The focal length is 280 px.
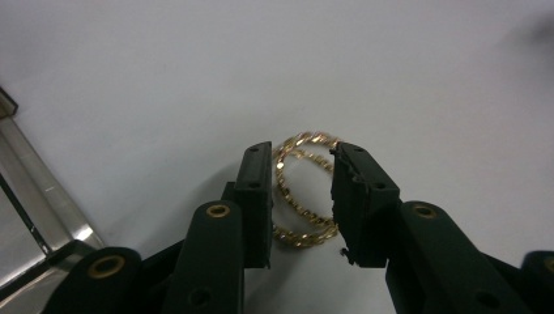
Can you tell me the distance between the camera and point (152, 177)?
0.11 metres

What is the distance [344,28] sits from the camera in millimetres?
181

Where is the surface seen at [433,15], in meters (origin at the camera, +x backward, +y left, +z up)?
(-0.207, -0.116, 0.105)

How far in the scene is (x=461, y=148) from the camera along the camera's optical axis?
147mm

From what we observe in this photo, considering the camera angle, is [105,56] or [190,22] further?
[190,22]

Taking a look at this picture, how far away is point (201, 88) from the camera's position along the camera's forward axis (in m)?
0.14

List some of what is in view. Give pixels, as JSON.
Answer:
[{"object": "gold chain bracelet", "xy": [303, 190]}]

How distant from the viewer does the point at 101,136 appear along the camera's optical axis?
0.12m

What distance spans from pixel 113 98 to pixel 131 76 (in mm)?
15

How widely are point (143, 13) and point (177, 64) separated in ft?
0.14

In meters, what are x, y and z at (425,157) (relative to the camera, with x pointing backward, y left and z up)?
(-0.139, -0.074, -0.001)

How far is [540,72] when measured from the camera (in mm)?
194

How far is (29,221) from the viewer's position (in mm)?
96

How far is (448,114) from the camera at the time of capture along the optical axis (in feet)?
0.52

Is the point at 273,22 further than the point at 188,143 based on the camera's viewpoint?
Yes

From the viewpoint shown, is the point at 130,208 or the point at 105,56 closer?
the point at 130,208

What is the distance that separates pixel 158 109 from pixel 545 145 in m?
0.21

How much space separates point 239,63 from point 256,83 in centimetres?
1.6
